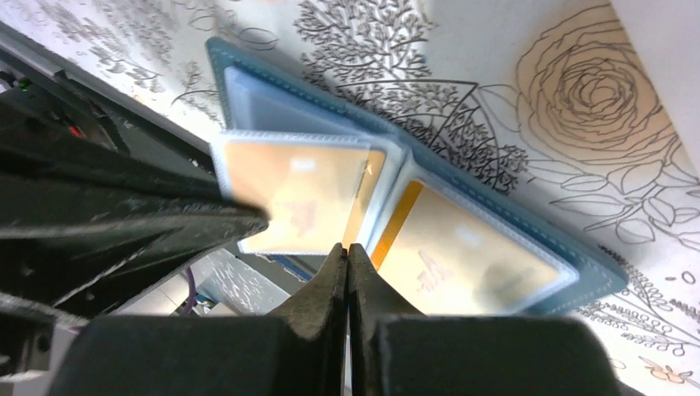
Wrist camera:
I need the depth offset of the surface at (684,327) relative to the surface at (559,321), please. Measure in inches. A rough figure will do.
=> 3 in
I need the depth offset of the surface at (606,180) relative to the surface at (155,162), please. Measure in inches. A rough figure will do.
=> -8 in
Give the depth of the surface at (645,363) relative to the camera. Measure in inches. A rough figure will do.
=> 5 in
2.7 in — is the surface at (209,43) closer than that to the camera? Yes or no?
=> no
